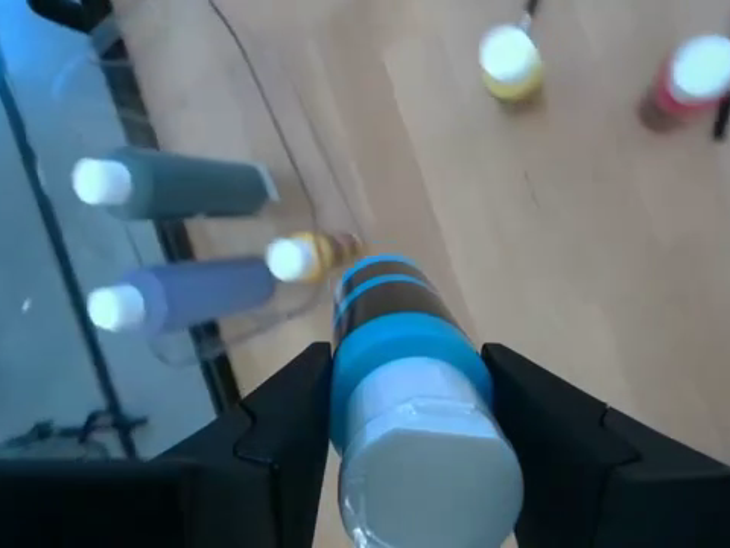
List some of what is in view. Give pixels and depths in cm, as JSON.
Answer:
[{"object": "blue paint bottle", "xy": [399, 350], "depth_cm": 8.9}]

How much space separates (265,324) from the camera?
46.3 centimetres

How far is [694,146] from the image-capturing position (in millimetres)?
325

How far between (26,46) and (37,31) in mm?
73

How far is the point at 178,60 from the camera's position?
0.468 meters

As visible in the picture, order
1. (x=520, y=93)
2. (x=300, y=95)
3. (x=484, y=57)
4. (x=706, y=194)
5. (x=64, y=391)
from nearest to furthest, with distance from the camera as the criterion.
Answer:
1. (x=484, y=57)
2. (x=520, y=93)
3. (x=706, y=194)
4. (x=300, y=95)
5. (x=64, y=391)

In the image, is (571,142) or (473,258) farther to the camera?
(473,258)

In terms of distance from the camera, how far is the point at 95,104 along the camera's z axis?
50.2cm

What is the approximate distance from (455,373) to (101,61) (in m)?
0.528

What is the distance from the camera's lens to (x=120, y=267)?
1.649m

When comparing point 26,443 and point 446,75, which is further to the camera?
point 26,443

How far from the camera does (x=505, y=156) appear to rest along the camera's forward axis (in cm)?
36.9

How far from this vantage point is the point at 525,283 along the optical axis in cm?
37.4

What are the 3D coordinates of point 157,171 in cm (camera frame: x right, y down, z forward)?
(-13.7, -6.7, 32.2)

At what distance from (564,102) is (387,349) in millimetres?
326

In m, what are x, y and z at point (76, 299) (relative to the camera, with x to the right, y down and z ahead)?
(-1.033, 0.090, 1.740)

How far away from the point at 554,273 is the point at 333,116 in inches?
8.62

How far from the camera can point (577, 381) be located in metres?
0.367
